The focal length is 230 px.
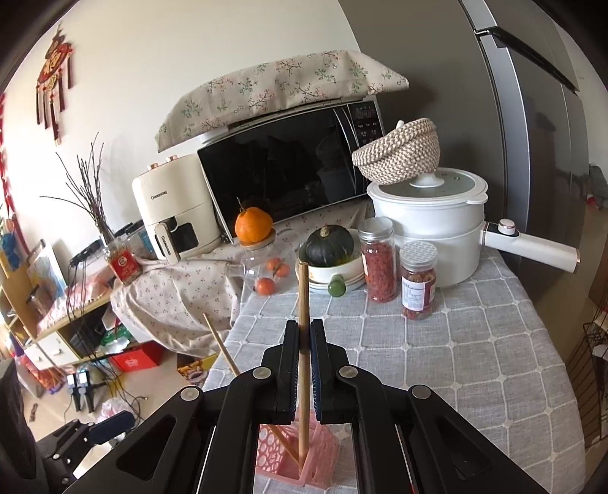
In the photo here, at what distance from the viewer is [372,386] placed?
71 millimetres

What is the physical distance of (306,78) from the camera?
393mm

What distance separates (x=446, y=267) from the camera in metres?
0.34

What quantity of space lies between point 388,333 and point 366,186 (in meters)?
0.38

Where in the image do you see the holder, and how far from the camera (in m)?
(322, 455), 0.162 m

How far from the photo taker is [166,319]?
0.61m

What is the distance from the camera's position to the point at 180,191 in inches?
20.99

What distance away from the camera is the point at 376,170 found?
0.37m

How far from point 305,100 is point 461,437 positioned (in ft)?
1.84

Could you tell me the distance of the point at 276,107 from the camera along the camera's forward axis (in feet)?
1.38

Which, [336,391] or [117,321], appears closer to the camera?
[336,391]

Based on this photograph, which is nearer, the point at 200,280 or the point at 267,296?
the point at 267,296

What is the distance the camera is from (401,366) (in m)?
0.29

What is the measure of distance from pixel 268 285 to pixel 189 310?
281 millimetres

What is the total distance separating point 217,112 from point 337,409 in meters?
0.53

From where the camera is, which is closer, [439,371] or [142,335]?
[439,371]

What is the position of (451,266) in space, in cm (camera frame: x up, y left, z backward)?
(0.1, -24.8, -34.3)

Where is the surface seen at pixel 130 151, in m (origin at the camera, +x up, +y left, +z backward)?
(0.442, 0.671, -0.625)
